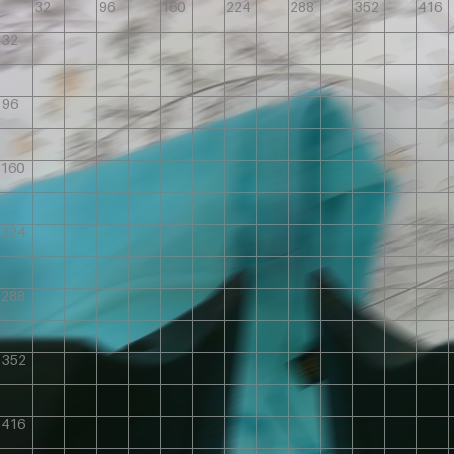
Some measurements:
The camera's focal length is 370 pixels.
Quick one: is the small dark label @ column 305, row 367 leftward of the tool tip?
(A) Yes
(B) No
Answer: B
